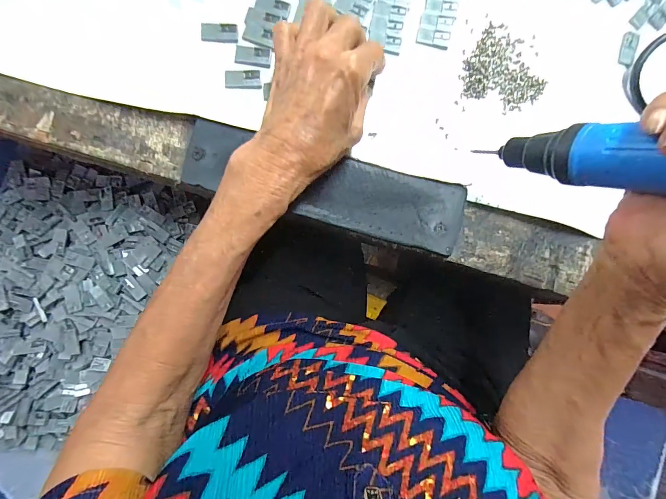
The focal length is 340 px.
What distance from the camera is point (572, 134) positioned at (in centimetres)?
18.2

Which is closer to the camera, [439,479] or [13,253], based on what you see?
[439,479]

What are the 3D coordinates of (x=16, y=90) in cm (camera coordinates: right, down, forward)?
(-23.4, -11.8, 25.5)

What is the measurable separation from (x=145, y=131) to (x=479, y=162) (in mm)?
264

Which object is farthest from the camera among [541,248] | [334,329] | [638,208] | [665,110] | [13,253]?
[13,253]

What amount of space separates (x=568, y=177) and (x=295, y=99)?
16.0 cm

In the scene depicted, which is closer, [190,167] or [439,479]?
[439,479]

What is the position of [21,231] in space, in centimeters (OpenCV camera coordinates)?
(-34.8, -2.0, 38.6)

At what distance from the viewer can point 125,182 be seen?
15.69 inches

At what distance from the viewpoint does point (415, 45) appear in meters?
0.287

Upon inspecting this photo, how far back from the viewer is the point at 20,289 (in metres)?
0.378

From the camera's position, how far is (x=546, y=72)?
297 mm

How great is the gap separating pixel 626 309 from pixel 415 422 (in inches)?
5.57

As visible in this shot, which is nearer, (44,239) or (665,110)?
(665,110)

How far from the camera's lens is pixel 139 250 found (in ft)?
1.260

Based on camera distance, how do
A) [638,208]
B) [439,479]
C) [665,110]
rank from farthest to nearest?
[439,479]
[638,208]
[665,110]

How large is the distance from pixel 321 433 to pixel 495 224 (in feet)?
0.690

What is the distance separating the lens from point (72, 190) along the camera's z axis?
397 millimetres

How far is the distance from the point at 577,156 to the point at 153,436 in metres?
0.296

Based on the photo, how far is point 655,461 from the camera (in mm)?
875

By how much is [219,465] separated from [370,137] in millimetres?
248

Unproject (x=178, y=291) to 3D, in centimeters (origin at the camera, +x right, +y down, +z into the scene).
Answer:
(-9.7, 2.6, 21.6)

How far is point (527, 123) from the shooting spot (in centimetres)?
28.8
